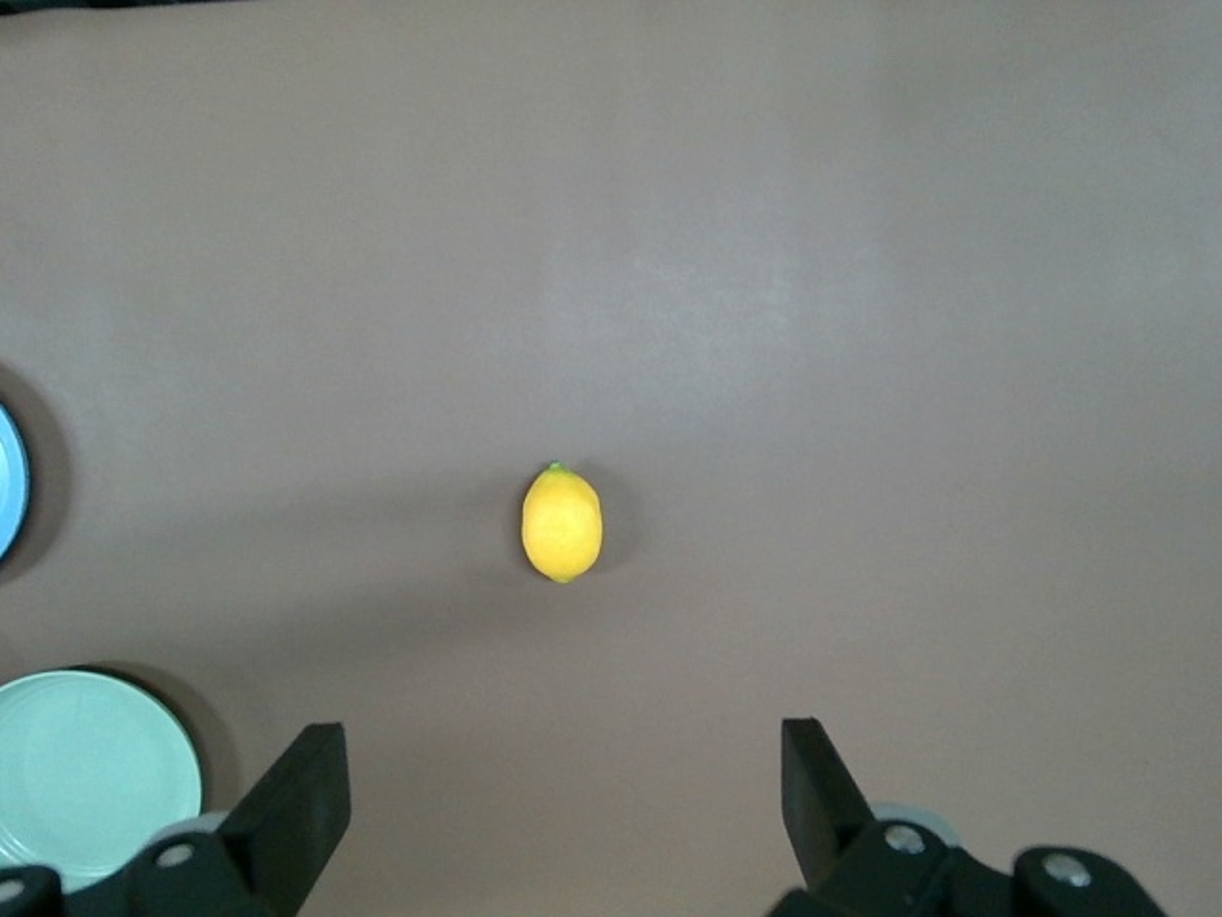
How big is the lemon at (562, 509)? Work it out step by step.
Real span ≈ 8.9 cm
Opposite edges: (562, 465), (562, 581)
Span in the image = 581 - 465 = 116 px
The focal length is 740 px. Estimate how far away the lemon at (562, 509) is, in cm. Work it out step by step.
Distance = focal length · real span / span in the image = 740 · 8.9 / 116 = 56.8 cm
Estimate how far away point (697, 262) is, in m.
0.583
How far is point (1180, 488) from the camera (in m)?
0.619
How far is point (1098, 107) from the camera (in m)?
0.581
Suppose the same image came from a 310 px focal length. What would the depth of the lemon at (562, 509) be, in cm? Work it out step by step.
Distance = focal length · real span / span in the image = 310 · 8.9 / 116 = 23.8 cm
